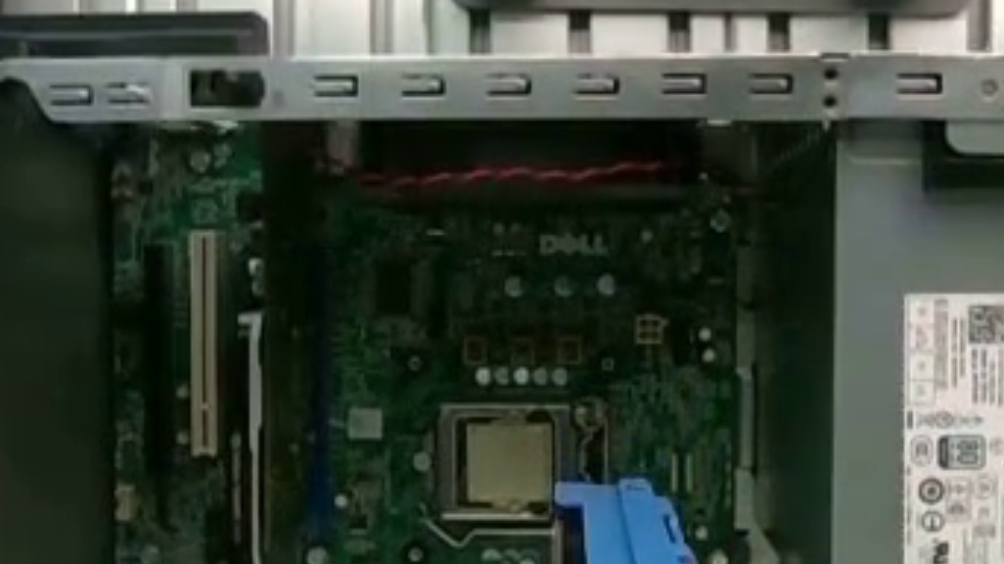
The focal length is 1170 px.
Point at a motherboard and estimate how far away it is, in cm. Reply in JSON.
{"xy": [368, 359], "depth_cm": 45.2}
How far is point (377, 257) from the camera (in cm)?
45.0
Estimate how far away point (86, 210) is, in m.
0.432
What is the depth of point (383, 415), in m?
0.451
